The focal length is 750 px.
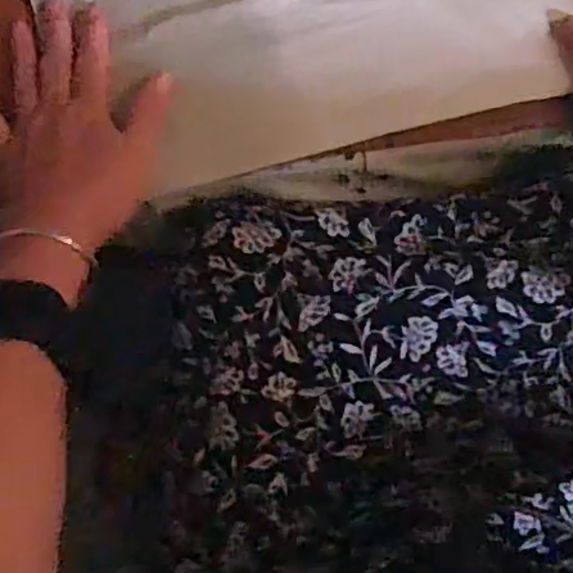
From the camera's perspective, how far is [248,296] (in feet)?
1.457

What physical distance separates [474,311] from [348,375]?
0.276 feet

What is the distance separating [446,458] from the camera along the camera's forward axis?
0.443 m

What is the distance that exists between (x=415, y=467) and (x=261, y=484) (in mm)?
91

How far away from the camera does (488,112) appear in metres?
0.464

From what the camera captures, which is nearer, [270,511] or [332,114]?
[270,511]

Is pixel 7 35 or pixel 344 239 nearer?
pixel 344 239

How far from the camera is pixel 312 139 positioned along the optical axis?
475 millimetres

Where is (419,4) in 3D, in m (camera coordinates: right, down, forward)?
(0.088, -0.186, 0.472)

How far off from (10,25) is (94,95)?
8.5 centimetres

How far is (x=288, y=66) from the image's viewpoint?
48.0cm

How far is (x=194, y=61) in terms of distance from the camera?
48.4 centimetres

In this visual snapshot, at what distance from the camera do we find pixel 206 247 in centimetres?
45.7

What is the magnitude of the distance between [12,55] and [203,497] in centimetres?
31.4

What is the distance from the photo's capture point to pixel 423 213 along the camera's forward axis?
0.455 metres

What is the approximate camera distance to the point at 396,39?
1.547 feet

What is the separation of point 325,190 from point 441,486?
0.637 ft

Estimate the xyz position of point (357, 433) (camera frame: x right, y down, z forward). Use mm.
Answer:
(43, 85, 444)

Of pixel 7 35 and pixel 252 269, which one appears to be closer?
pixel 252 269

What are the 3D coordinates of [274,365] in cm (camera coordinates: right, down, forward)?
(-0.6, 4.5, 44.0)

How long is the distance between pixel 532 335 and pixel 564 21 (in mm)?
206
